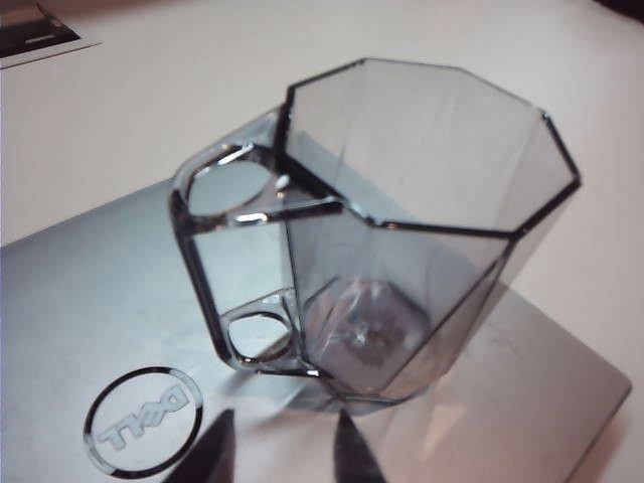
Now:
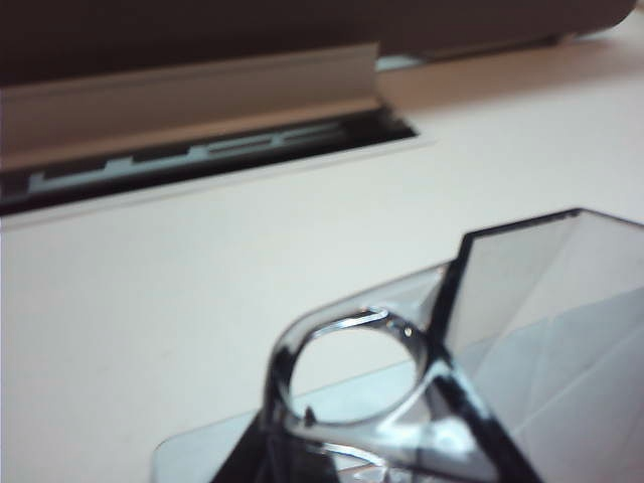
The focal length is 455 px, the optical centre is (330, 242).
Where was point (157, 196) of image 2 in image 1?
out of view
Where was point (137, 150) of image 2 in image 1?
out of view
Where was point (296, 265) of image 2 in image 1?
out of view
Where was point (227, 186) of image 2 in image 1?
out of view
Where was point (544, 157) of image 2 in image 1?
[220, 45]
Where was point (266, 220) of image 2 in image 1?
out of view
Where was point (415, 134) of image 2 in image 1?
[75, 41]
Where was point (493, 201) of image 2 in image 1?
[152, 92]
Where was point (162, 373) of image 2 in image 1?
out of view
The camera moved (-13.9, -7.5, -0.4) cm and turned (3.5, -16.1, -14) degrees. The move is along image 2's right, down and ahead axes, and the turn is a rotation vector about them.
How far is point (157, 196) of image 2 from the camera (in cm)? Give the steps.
Match in image 1: out of view, so can't triangulate
Depth by eye ≈ 36.0 cm
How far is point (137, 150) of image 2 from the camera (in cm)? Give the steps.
Match in image 1: out of view, so can't triangulate
Depth by eye ≈ 40.8 cm
